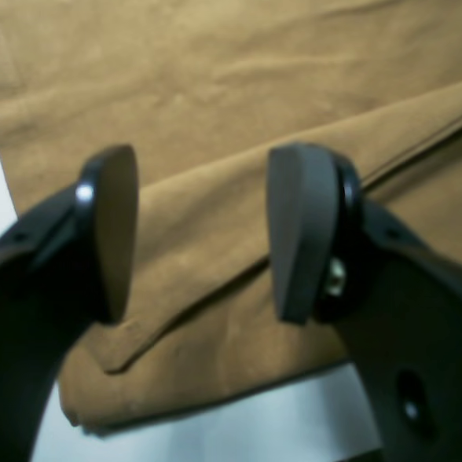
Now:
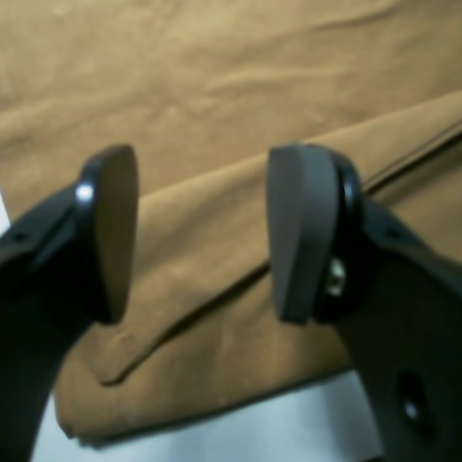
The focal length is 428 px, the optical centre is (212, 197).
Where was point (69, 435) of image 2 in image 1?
[73, 423]
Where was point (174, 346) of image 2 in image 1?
[179, 335]
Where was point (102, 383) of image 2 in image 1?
[107, 372]
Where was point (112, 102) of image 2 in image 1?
[118, 89]
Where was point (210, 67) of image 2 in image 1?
[217, 55]
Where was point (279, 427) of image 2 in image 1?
[284, 416]
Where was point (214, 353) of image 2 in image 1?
[220, 342]
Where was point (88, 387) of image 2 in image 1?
[92, 376]
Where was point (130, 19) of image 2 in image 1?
[136, 5]
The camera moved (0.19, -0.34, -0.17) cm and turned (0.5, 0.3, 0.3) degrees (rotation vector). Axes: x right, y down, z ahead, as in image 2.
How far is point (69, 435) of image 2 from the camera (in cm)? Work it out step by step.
In image 1: (73, 423)
Lens distortion: small
Corrected for the turn = (73, 423) rotated by (-0.5, -0.3, -0.3) degrees = (71, 429)
Shift in y = 429 − 435 = -6 px, too small to triangulate
Depth by eye ≈ 18.6 cm
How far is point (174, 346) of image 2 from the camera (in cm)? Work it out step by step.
In image 1: (179, 335)
Lens distortion: small
Corrected for the turn = (179, 335) rotated by (-0.5, -0.3, -0.3) degrees = (177, 339)
Shift in y = 339 − 346 = -7 px, too small to triangulate
Depth by eye ≈ 18.7 cm
